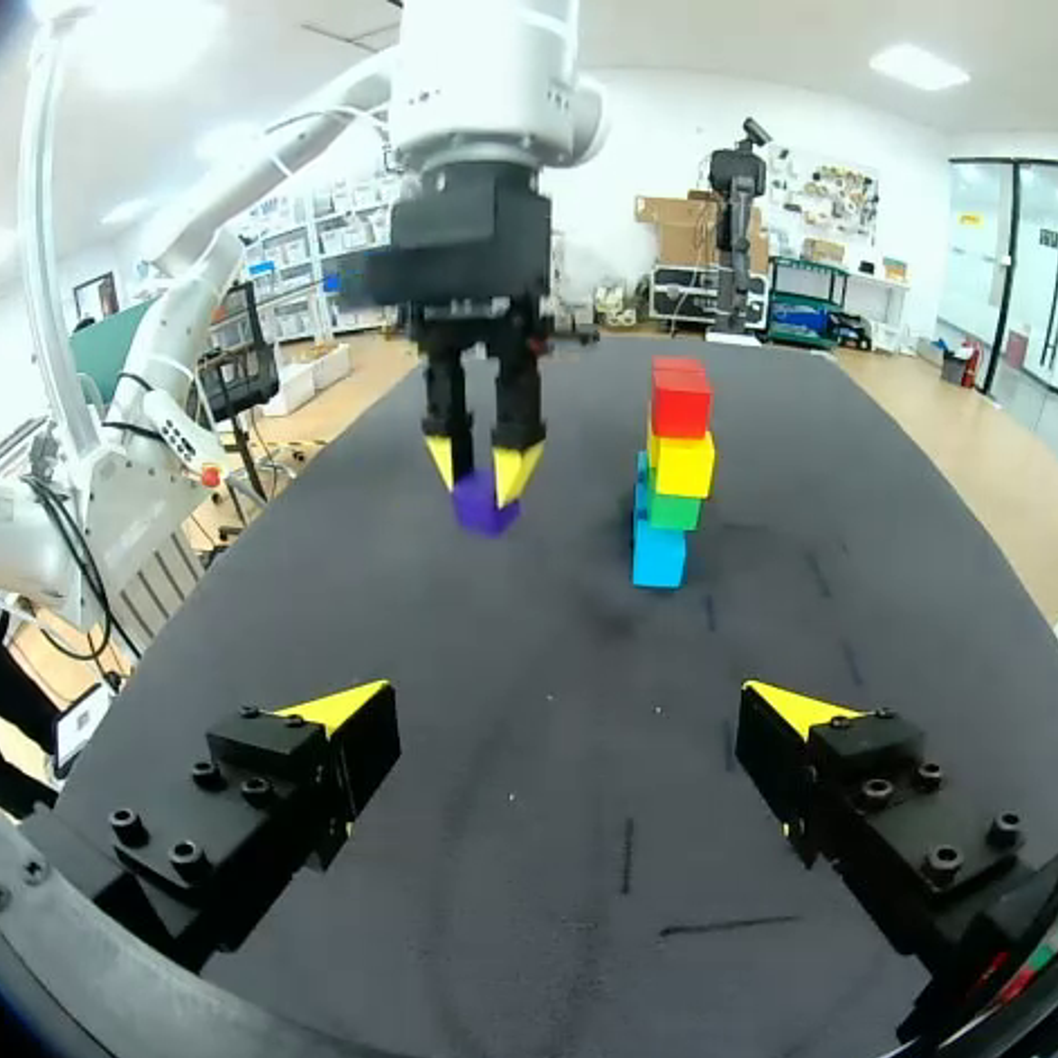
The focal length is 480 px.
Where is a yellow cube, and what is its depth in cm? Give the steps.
Pixel: (683, 461)
Endpoints: (650, 461), (712, 466)
Size in pixels = sqrt((712 - 650)^2 + (466 - 461)^2) = 62 px
Physical size: about 3.5 cm
Distance = focal length * physical size / size in pixels = 480 * 3.5 / 62 = 27.1 cm
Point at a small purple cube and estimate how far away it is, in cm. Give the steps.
Pixel: (472, 495)
Endpoints: (458, 480), (504, 526)
Size in pixels = sqrt((504 - 458)^2 + (526 - 480)^2) = 65 px
Physical size: about 4.0 cm
Distance = focal length * physical size / size in pixels = 480 * 4.0 / 65 = 29.5 cm
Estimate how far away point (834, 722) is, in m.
0.07
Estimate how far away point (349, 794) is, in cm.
7.2
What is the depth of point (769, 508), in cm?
36.1
